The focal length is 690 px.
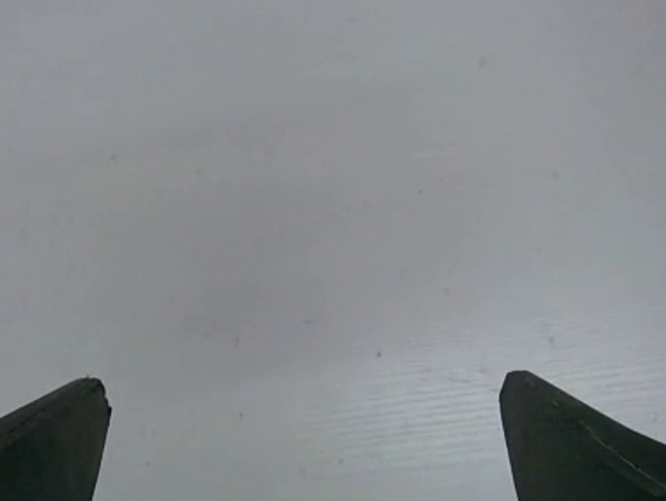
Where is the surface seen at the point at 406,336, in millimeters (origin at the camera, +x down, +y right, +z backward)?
(50, 42, -396)

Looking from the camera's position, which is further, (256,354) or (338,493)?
(256,354)

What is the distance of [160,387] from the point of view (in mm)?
400

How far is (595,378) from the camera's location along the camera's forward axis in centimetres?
37.7

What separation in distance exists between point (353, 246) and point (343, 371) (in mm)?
77

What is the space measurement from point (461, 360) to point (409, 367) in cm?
3.0

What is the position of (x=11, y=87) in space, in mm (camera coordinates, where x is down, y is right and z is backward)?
(-114, -227, -489)

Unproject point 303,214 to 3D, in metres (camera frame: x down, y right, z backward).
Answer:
(-0.022, -0.018, -0.431)

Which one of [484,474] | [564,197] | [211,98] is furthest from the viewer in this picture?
[211,98]

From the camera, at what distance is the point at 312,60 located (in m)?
0.471

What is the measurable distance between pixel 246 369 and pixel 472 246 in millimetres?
152

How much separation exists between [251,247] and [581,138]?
0.215 m

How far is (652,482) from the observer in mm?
83

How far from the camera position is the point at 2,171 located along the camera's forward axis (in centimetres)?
46.5

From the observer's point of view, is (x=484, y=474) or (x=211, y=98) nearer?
(x=484, y=474)

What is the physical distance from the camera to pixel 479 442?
0.370 metres

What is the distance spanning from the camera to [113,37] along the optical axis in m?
0.495

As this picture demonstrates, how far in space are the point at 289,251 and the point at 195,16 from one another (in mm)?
193

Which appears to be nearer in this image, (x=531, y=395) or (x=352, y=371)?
(x=531, y=395)

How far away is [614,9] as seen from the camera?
0.462 m

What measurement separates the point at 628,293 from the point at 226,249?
0.239m

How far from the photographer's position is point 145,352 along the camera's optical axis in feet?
1.340

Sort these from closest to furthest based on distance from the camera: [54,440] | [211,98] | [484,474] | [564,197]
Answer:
[54,440], [484,474], [564,197], [211,98]
